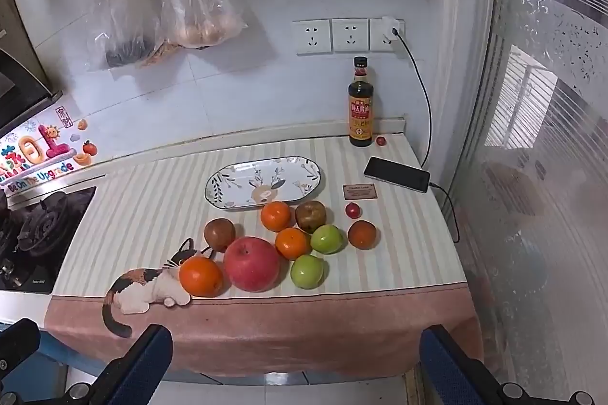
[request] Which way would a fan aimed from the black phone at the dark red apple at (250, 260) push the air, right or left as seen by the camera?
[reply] left
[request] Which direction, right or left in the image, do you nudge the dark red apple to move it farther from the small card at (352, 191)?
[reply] left
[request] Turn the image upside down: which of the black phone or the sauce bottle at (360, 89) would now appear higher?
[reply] the black phone
